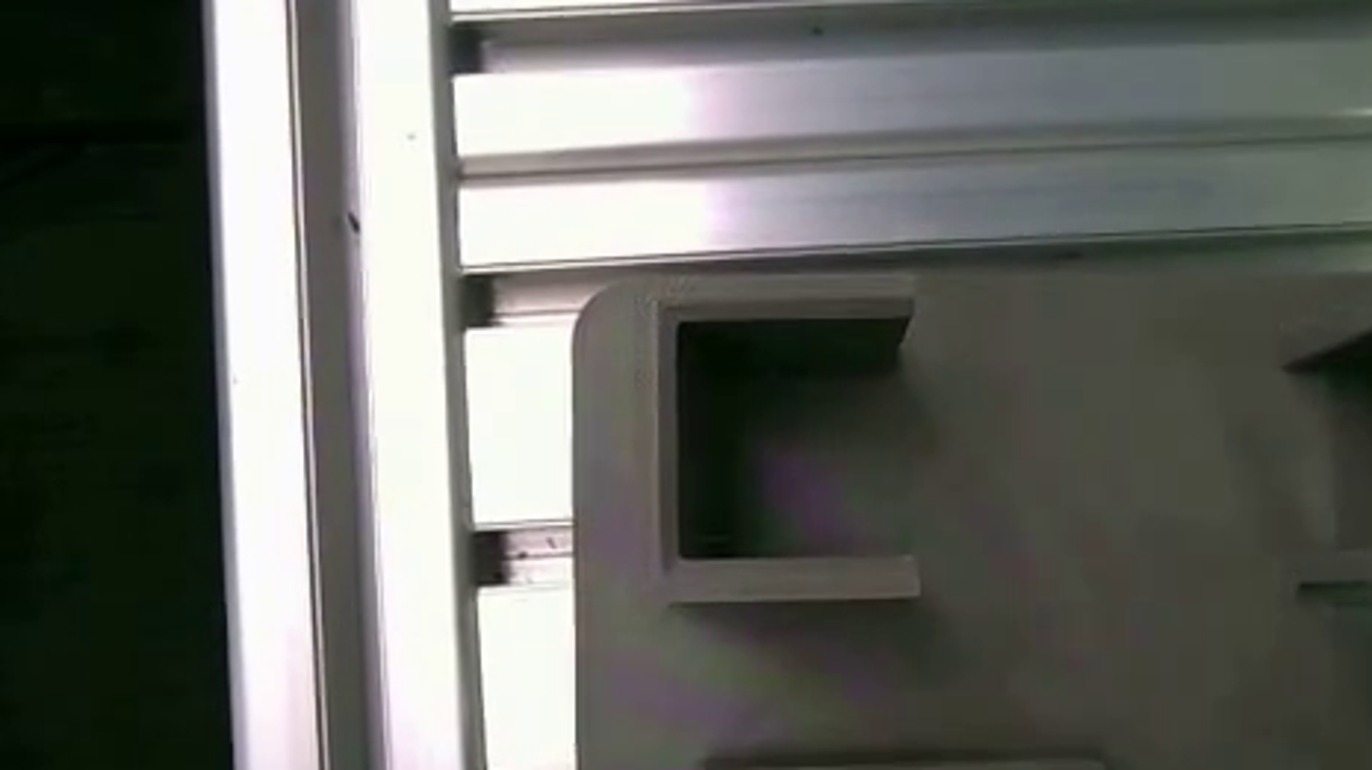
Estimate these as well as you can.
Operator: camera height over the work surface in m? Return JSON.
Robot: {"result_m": 0.182}
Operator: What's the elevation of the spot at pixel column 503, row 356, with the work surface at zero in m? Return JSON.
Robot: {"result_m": 0.000}
